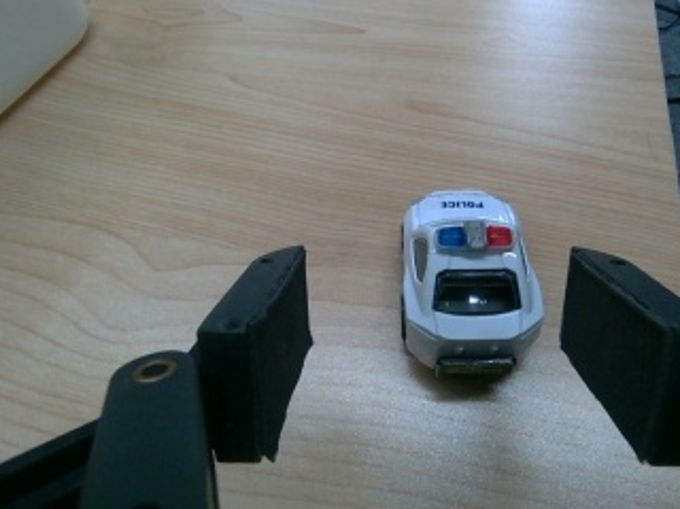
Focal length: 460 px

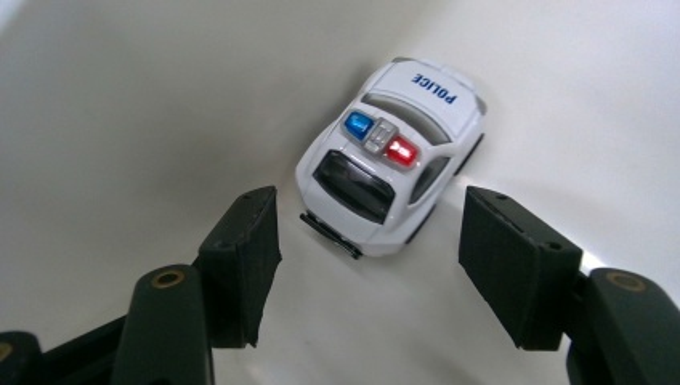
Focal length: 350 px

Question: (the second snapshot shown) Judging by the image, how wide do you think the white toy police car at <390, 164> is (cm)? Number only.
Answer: 3.7

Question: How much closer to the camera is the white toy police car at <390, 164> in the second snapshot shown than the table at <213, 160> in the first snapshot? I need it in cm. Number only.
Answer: 11.0

